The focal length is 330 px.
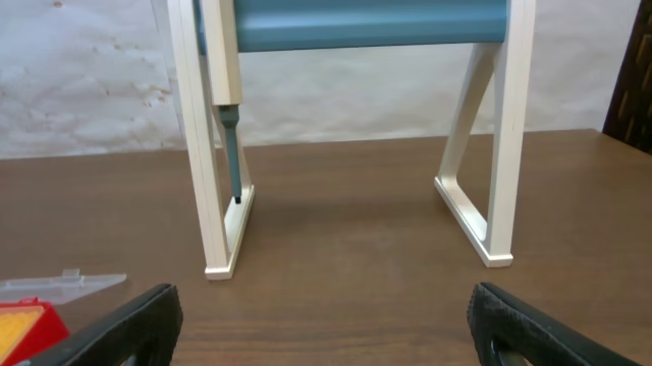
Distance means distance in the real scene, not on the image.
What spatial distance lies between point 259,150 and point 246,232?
23.7cm

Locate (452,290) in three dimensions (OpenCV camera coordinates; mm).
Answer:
(122, 100, 316)

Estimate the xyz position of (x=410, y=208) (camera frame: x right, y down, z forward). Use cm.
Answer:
(11.2, 3.1, 43.6)

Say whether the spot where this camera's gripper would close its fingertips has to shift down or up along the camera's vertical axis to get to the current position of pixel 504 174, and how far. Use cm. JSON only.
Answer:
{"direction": "up", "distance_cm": 4.1}

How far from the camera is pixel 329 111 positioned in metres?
0.609

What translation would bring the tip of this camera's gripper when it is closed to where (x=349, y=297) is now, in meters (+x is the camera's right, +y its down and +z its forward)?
(0.024, 0.075, 0.214)

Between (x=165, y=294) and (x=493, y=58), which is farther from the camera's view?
(x=493, y=58)

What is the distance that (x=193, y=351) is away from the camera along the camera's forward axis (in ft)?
0.886

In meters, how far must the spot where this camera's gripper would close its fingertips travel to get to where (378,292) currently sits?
0.234

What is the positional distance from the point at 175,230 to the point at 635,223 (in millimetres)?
551

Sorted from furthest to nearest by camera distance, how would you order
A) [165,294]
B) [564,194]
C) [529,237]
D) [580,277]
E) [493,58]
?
[564,194] → [529,237] → [580,277] → [493,58] → [165,294]

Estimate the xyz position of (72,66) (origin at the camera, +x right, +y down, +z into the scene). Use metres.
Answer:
(-0.419, -0.199, 0.552)

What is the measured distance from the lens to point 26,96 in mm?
571

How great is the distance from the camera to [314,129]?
623 mm

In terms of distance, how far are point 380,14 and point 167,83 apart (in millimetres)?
432

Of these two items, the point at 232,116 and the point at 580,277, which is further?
the point at 580,277

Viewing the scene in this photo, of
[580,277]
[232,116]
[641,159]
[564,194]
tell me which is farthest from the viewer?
[641,159]

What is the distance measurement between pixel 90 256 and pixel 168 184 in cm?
16.2

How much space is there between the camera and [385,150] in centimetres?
59.0

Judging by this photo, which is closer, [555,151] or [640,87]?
[555,151]

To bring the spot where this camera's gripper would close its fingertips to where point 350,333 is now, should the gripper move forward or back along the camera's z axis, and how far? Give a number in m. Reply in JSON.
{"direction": "forward", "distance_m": 0.180}

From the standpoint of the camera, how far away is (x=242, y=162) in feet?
1.464

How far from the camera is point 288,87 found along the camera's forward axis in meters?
0.586

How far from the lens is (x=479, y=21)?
0.905ft

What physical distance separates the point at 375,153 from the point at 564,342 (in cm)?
53.0

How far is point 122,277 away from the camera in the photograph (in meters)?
0.343

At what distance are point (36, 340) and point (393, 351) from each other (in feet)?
0.859
